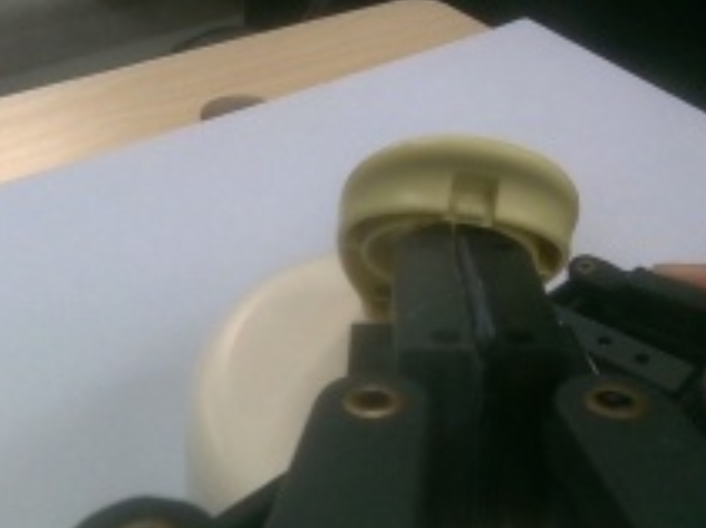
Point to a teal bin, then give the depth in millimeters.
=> no teal bin in view
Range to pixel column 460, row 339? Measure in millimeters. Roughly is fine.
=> about 79 millimeters
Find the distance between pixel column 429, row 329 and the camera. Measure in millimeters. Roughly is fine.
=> about 81 millimeters
